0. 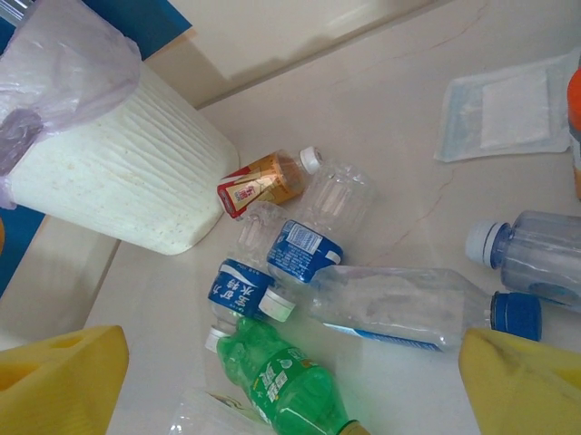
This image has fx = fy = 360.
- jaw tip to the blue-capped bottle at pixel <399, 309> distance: 175 mm
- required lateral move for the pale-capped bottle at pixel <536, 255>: right
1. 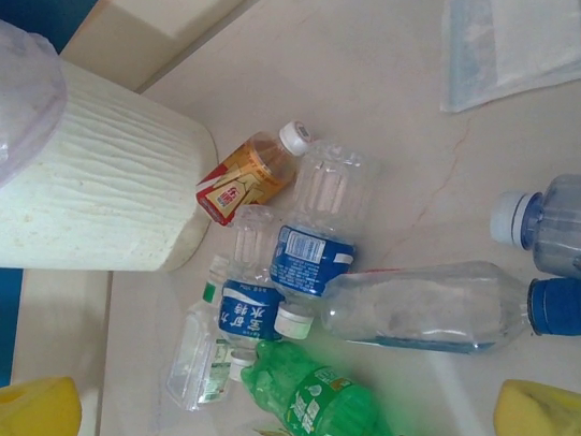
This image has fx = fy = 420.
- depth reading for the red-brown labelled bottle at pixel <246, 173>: 404 mm
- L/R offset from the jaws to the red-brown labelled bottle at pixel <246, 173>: left by 38 mm
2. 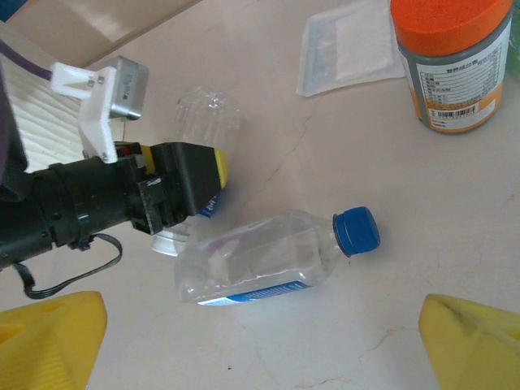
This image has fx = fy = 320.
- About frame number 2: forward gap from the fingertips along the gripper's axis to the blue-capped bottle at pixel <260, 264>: 112 mm
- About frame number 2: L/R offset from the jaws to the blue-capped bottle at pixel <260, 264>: left by 1 mm
